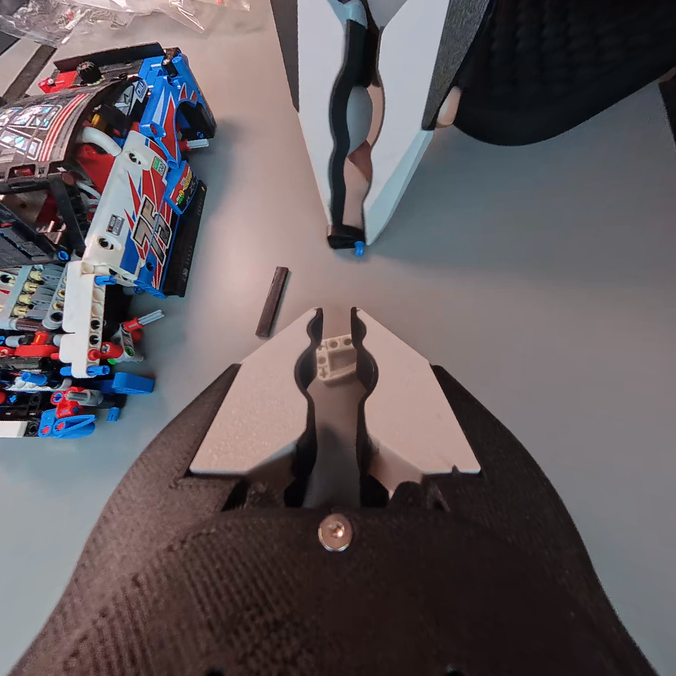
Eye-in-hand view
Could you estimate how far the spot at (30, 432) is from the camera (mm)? about 145 mm
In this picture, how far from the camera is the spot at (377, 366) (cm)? about 9.5 cm
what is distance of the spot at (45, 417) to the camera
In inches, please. about 5.8 in
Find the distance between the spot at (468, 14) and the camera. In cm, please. about 10.1 cm
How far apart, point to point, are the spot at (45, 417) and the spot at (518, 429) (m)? about 0.240 m
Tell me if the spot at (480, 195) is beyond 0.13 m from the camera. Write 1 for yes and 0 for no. 1
